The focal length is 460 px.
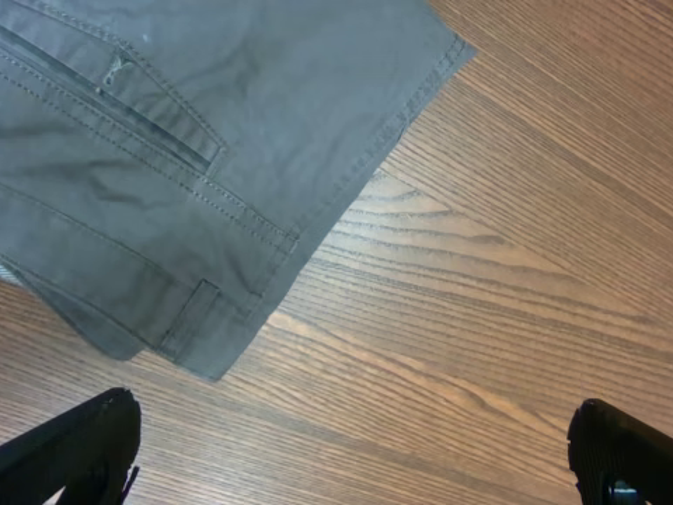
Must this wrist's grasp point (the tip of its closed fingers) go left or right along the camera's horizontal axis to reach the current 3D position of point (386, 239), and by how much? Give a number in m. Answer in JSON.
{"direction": "right", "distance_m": 0.034}

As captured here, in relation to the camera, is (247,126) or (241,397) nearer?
(247,126)

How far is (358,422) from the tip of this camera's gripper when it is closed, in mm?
275

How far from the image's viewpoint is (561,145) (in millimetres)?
367

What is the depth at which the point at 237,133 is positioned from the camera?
0.783 feet

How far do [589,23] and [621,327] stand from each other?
0.267 meters

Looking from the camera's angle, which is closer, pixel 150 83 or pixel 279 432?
pixel 150 83

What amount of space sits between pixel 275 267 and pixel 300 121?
0.268ft

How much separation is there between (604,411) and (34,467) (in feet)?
0.312

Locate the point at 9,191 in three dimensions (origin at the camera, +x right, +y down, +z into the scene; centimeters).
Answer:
(-15.8, -2.9, 22.6)

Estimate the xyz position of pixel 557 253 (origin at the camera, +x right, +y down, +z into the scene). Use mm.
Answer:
(188, 1, 378)

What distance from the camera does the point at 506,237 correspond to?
365 mm

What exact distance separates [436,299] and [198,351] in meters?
0.186

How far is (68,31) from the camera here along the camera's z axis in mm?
217

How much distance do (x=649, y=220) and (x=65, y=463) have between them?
0.467 meters

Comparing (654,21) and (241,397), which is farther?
(654,21)

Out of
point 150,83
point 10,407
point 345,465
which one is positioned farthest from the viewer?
point 345,465

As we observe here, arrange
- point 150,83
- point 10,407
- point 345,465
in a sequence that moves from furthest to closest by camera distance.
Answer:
1. point 345,465
2. point 10,407
3. point 150,83

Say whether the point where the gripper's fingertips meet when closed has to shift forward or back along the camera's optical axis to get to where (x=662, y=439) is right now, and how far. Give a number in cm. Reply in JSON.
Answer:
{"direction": "back", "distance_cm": 2.5}

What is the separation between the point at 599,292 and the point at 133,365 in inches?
15.00

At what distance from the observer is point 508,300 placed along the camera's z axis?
0.372 m

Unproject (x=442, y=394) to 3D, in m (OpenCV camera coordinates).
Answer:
(0.086, 0.116, 0.366)

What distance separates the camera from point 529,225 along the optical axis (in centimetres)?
36.8

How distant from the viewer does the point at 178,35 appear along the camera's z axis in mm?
228

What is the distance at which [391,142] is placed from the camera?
0.261m

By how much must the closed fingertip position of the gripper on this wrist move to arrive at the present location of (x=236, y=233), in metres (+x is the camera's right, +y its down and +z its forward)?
(-0.057, -0.044, 0.154)

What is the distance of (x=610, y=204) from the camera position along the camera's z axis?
38.6 cm
